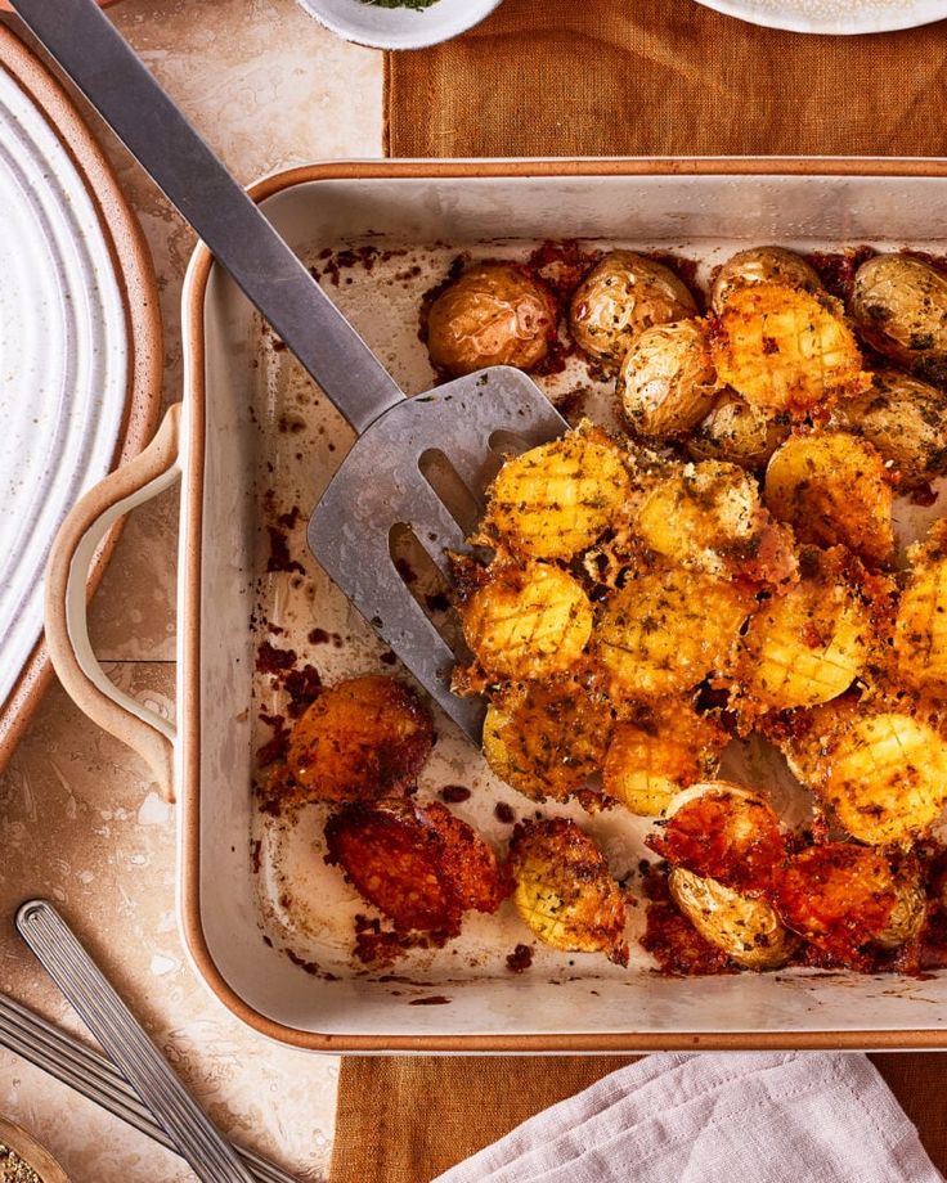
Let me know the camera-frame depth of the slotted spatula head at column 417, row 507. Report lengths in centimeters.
49.9
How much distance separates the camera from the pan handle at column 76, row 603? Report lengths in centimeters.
49.6
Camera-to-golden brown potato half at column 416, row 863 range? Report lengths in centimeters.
51.1
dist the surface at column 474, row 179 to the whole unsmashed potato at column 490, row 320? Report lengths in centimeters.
3.9
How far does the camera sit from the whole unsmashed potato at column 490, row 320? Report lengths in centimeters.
50.7
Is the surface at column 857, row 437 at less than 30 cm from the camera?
nope
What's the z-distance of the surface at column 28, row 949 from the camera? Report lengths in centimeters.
53.6
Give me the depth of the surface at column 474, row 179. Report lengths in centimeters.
49.5
